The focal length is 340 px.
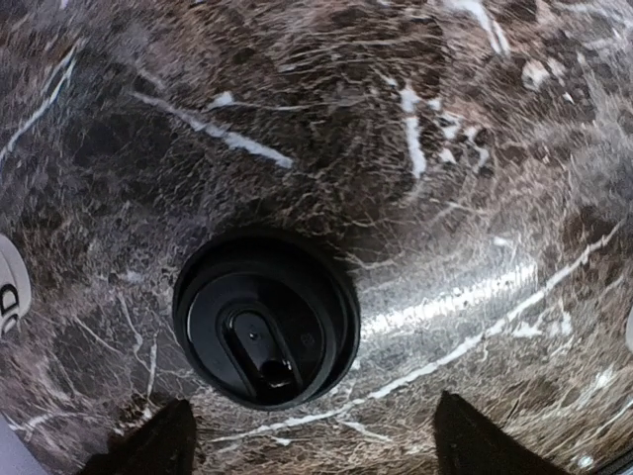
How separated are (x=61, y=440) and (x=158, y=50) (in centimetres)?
31.7

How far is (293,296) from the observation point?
0.431 ft

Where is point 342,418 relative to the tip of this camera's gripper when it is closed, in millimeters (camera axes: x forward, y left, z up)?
(80, -17, -47)

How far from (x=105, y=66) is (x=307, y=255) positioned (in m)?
0.137

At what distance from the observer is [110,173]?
0.147m

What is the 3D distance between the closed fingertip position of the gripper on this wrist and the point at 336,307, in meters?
0.056

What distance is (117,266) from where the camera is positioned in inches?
6.27

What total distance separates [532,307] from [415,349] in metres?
0.067

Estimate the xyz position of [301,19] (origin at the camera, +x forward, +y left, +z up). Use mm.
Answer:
(125, 3, 94)

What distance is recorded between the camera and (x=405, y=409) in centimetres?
16.8

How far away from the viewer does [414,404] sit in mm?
167

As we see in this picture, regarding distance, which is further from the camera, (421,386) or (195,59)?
(421,386)

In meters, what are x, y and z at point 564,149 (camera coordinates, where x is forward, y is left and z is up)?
(0.129, -0.125, 0.043)

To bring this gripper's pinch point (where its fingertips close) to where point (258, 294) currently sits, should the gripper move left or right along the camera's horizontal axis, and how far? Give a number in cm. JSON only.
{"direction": "left", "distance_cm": 2.2}

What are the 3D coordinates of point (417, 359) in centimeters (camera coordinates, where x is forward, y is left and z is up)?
(16.0, -5.6, -6.2)

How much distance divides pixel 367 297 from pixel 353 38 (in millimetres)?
115

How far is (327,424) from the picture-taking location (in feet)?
0.571

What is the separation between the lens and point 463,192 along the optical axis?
0.138 metres

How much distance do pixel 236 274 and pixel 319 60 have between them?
0.310 ft

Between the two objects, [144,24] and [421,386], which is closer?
[144,24]

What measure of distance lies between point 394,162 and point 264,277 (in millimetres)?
71

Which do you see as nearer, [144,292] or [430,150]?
[430,150]

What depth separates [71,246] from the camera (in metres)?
0.159

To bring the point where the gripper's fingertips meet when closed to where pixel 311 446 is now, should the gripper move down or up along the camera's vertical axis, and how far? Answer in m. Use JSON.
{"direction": "down", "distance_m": 0.072}

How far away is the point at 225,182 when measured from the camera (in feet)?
0.475
